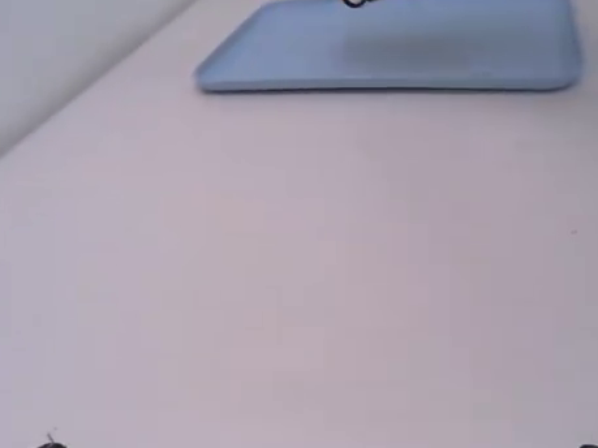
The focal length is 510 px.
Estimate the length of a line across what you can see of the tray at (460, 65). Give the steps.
Real size ≈ 38.7 cm
Edges: (232, 33), (576, 30)
Apparent size = √((576 − 232)² + (33 − 30)²) = 344 px
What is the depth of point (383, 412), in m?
0.237
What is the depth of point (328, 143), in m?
0.417
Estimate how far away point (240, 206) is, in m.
0.370
